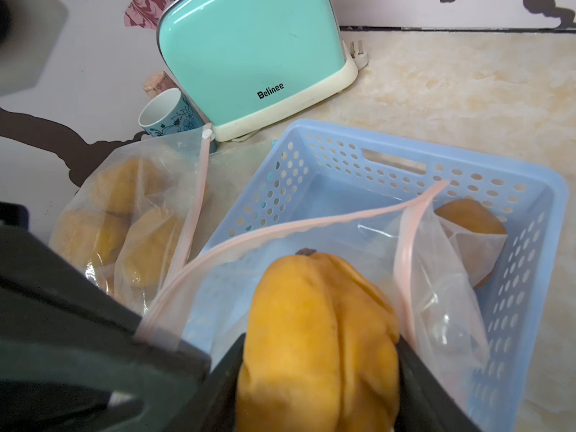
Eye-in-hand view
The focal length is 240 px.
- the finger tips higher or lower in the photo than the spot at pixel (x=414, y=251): lower
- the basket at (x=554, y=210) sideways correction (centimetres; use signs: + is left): -15.5
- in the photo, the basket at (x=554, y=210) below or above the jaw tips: above
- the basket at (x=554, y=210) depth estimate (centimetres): 16.0
